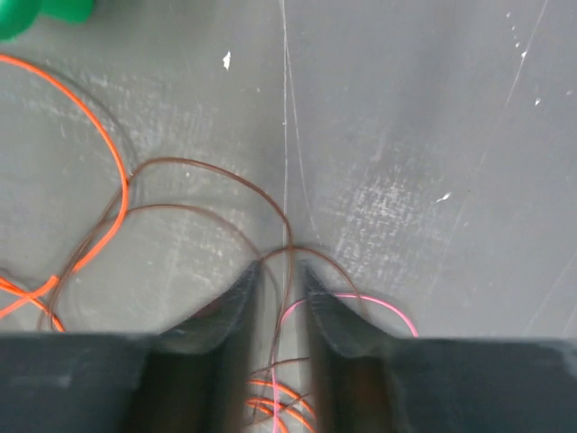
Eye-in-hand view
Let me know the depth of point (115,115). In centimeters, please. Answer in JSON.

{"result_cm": 15.3}

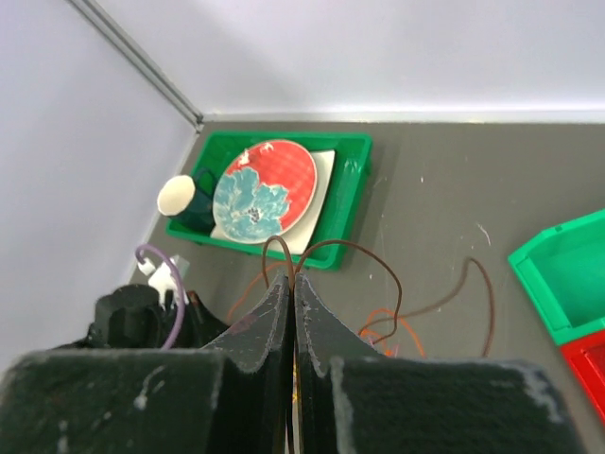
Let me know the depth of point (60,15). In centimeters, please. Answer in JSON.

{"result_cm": 67.5}

